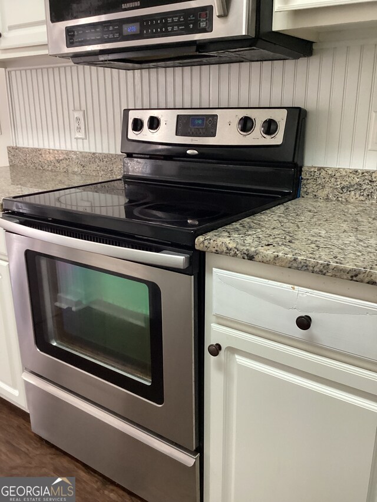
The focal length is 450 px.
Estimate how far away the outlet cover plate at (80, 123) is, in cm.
195.1
